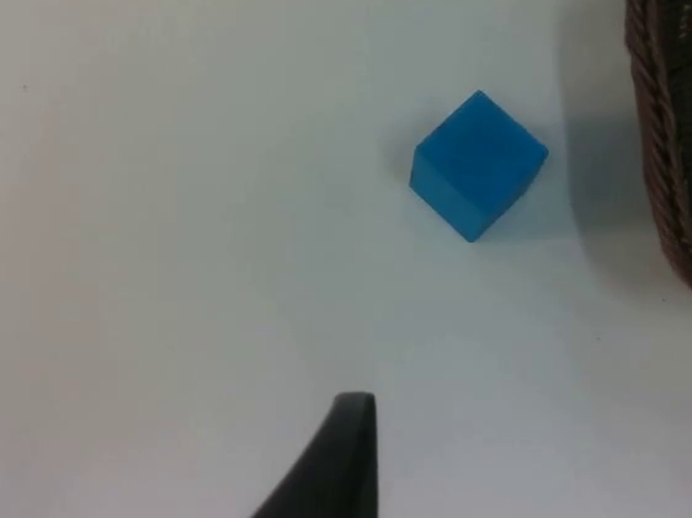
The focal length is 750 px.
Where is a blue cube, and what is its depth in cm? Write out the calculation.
Position in the image: (480, 160)
Edges: (433, 208), (515, 121)
Span in pixels = √((515 − 433)² + (208 − 121)²) = 120 px
Physical span ≈ 6.4 cm
Distance = focal length × physical span / span in pixels = 750 × 6.4 / 120 = 40.0 cm
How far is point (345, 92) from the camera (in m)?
0.440
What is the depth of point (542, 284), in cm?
40.9
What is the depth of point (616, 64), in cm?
45.6
